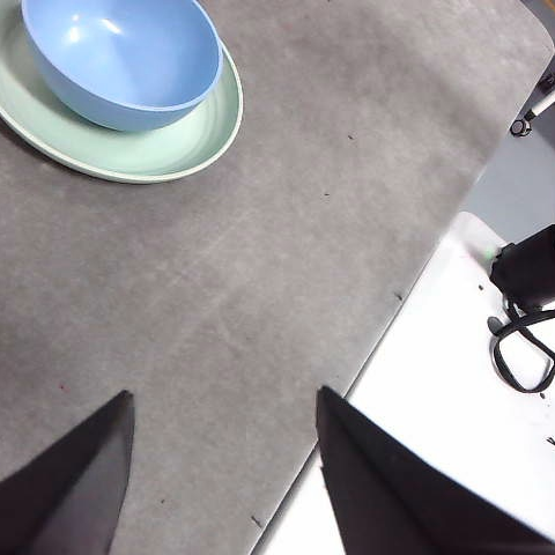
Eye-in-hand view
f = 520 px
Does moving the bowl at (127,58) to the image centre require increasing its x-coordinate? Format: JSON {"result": "yes"}
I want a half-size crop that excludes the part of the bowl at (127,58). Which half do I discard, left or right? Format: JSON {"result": "left"}
